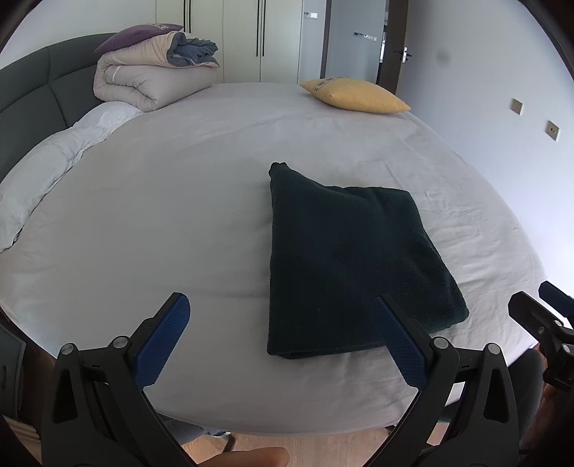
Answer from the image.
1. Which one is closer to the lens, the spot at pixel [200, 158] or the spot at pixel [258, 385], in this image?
Of the spot at pixel [200, 158] and the spot at pixel [258, 385], the shallower in depth is the spot at pixel [258, 385].
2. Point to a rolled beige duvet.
[150, 79]
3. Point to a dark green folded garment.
[352, 259]
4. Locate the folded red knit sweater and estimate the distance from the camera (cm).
The camera can't see the folded red knit sweater from here.
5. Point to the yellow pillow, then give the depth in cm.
[354, 95], 68.6 cm
